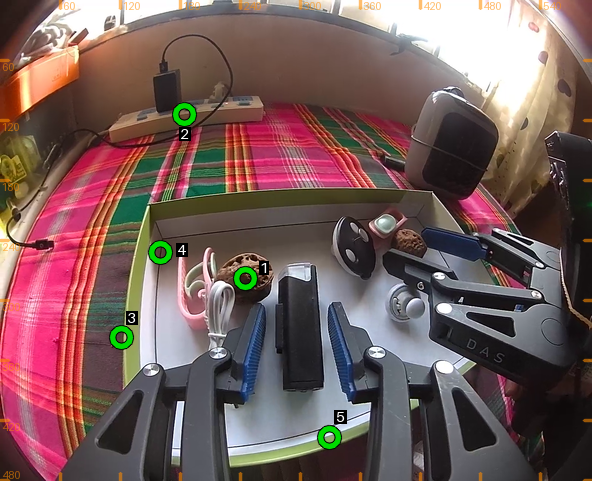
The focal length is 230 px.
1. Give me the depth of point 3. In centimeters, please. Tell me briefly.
Estimated at 10.5 cm.
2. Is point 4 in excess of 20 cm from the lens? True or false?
false
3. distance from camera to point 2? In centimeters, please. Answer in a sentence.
That's 26.5 cm.
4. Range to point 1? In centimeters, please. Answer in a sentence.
That's 11.6 cm.
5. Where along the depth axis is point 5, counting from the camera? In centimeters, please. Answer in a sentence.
The depth is 7.0 cm.
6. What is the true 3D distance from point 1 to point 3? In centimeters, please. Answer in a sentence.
It's about 9.5 cm.
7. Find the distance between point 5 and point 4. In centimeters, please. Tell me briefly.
Roughly 15.3 cm in a straight line.
